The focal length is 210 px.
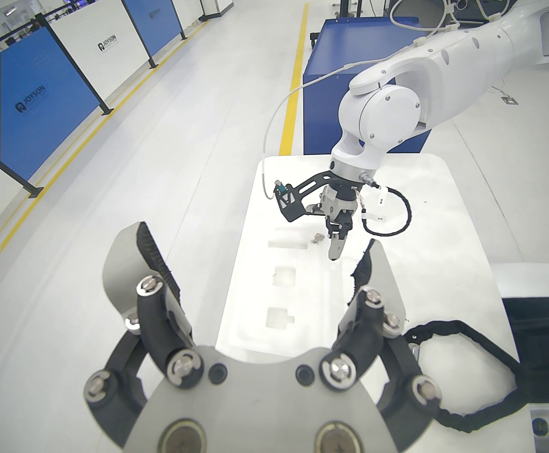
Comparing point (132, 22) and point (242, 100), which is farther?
point (132, 22)

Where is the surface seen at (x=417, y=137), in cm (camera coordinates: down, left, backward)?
(-30.2, -50.7, -64.5)

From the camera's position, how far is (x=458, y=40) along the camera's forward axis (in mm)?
208

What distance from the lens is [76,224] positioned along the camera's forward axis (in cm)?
162.1

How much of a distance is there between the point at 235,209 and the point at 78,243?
1.239m

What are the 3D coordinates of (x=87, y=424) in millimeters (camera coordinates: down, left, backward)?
(934, 845, -868)

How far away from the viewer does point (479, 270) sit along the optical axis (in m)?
0.428

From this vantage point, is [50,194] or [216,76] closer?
[50,194]

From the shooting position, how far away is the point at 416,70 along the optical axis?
9.49 inches

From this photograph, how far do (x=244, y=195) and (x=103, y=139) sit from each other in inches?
83.76

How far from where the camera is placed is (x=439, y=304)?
408mm

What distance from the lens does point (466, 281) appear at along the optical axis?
1.386ft

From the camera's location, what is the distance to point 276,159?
0.737 meters

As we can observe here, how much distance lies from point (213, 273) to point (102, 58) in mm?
3516

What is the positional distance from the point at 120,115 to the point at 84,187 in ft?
4.476

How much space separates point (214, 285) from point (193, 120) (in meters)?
1.883

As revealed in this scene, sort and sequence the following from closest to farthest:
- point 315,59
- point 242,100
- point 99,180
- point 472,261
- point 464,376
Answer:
point 464,376 < point 472,261 < point 315,59 < point 99,180 < point 242,100

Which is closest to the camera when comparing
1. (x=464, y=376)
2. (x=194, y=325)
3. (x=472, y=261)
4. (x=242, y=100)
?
(x=464, y=376)

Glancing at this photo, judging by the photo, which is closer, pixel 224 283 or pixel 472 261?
pixel 472 261

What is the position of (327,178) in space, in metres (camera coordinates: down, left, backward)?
(-0.087, -0.108, -0.341)

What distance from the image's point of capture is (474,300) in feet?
1.308

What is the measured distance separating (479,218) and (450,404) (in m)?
1.344

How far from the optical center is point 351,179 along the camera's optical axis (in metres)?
0.322
